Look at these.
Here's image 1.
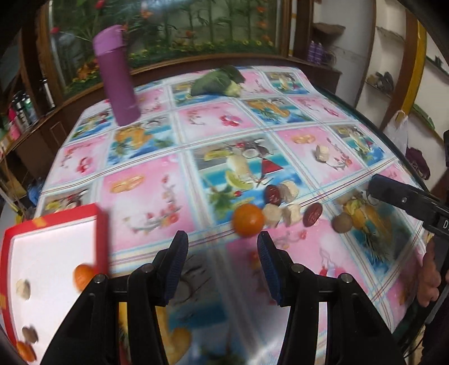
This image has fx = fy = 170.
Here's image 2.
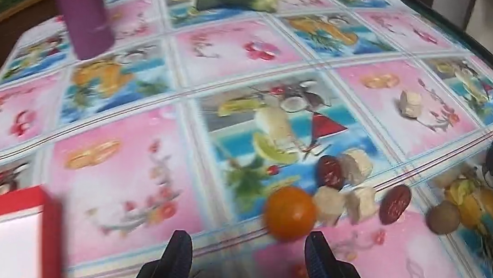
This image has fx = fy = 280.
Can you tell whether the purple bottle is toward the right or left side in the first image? left
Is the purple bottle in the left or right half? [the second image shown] left
